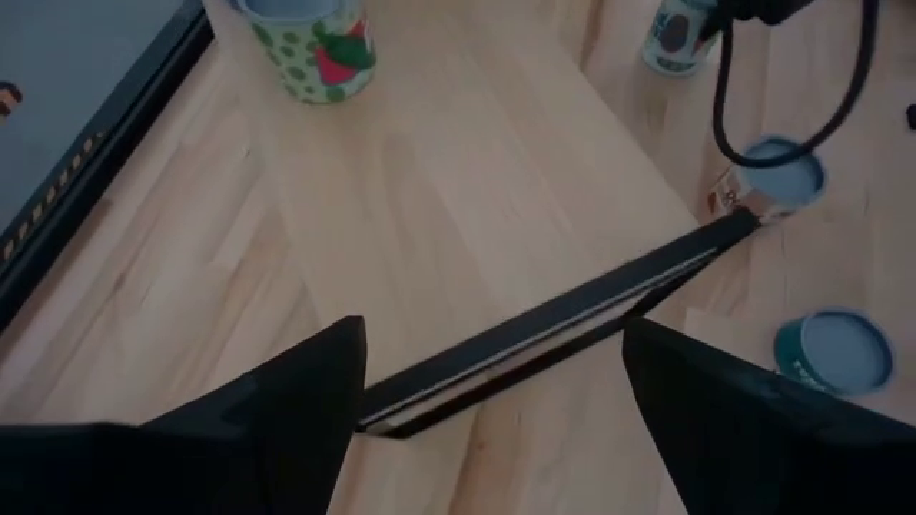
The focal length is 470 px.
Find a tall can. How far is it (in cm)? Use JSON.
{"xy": [676, 50], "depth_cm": 43.6}
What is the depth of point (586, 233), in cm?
23.5
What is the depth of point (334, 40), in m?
0.240
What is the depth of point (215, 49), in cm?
48.4
